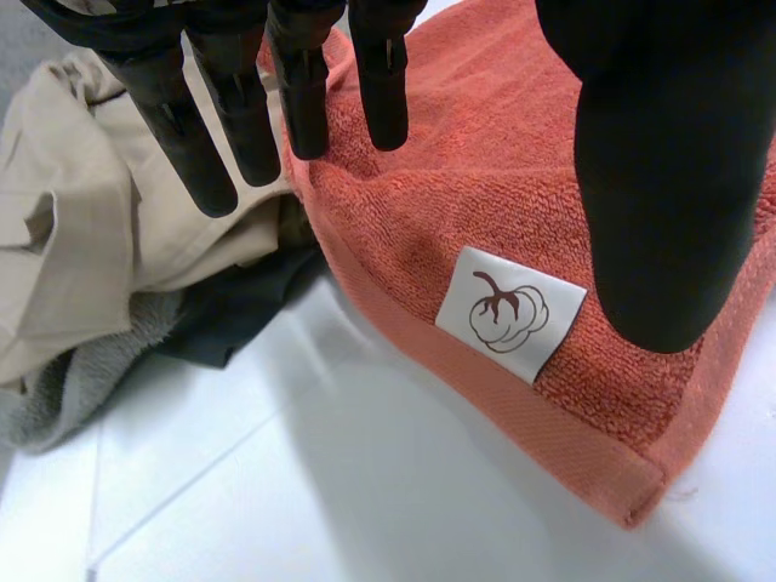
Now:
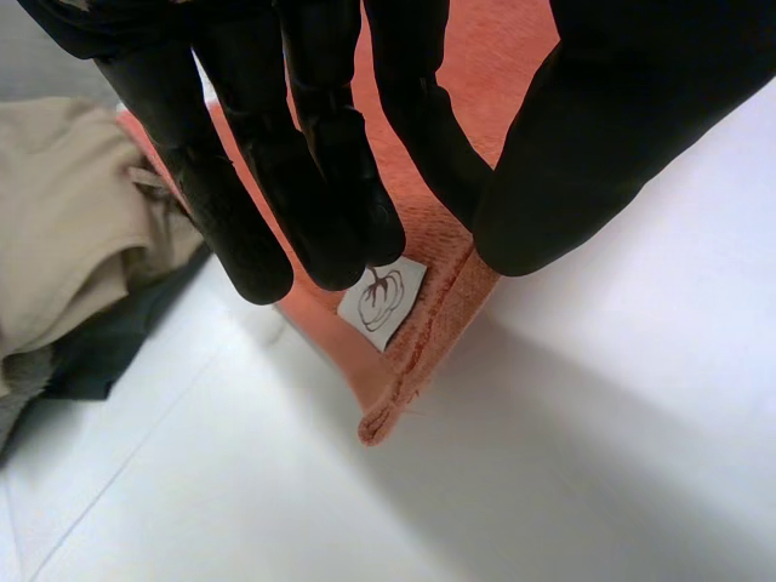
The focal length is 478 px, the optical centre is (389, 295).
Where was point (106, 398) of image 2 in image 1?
[224, 366]
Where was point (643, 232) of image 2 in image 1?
out of view
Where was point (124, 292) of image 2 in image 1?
[273, 246]
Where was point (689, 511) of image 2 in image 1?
out of view
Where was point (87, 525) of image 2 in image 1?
[173, 513]
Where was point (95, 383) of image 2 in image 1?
[215, 347]
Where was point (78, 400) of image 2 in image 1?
[192, 363]
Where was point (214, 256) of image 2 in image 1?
hidden
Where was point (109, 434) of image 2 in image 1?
[220, 408]
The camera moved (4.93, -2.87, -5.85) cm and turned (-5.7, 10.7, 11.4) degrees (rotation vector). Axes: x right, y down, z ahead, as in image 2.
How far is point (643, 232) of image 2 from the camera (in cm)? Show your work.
Match in image 1: out of view, so can't triangulate
Depth by eye ≈ 19.4 cm
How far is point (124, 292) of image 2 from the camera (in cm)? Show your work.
Match in image 1: (273, 246)
Lens distortion: small
Without the rotation = (273, 246) rotated by (5.7, -10.7, -11.4) degrees = (158, 228)
Parallax in y = 228 - 292 = -64 px
Pixels from centre = 228 - 295 = -67 px
Depth = (focal length · move down - pixels from centre · move ahead) / parallax = (478 · (-2.87) - (-67) · (-5.85)) / (-64) = (-1371.86 - 391.95) / (-64) = -1763.81 / (-64) = 27.6 cm
